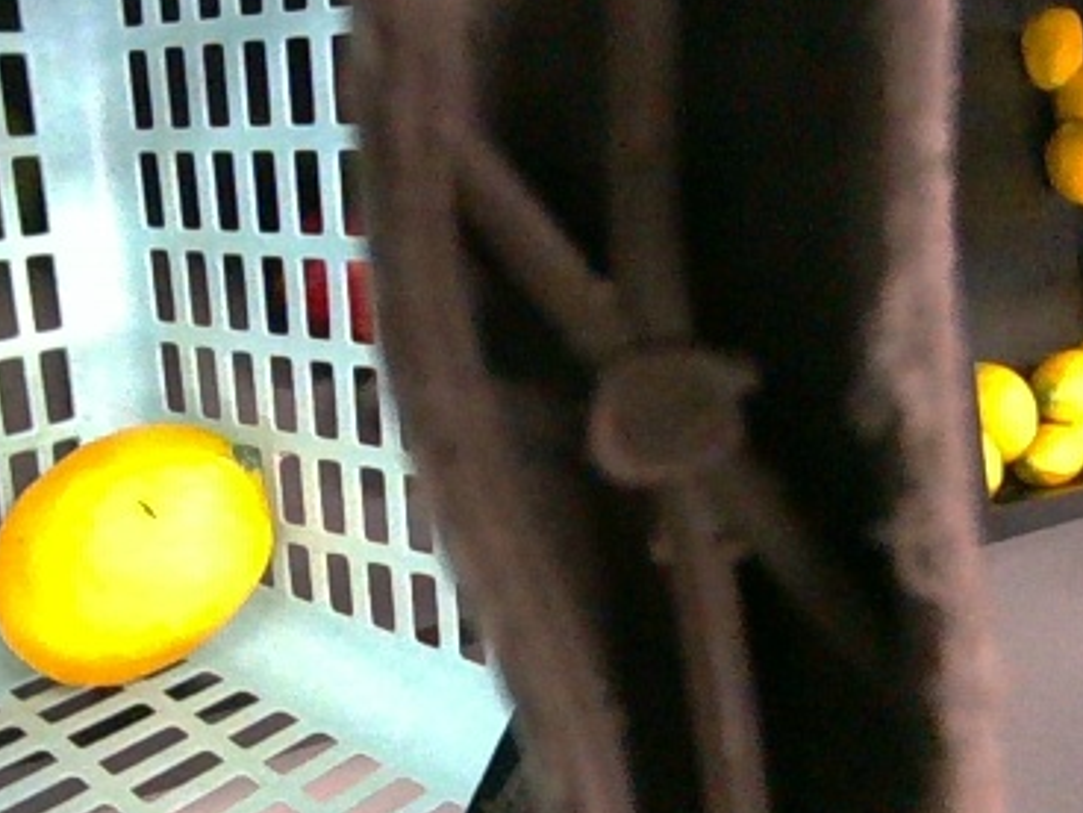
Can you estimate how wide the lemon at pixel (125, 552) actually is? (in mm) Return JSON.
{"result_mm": 78}
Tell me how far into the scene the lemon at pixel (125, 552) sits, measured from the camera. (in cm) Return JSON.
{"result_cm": 30.6}
